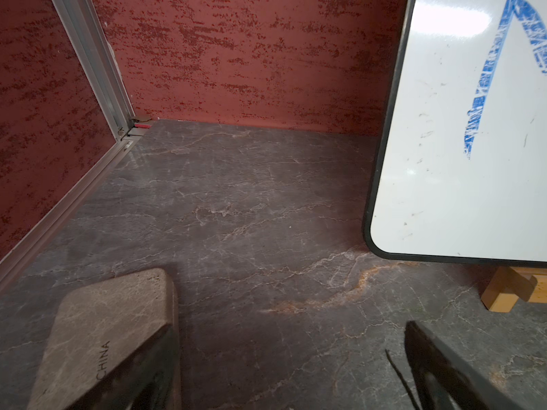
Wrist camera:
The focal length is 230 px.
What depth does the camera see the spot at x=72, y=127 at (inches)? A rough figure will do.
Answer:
Somewhere near 14 in.
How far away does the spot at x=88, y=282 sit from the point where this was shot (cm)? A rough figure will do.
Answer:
Maybe 21 cm.
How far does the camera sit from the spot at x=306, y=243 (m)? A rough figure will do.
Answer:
0.24 m from the camera.
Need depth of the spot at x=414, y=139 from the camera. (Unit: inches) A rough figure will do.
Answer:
6 in from the camera.
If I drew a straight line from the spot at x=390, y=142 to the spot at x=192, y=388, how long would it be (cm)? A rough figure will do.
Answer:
Close to 20 cm.
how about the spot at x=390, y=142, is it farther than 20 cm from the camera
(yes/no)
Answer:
No.
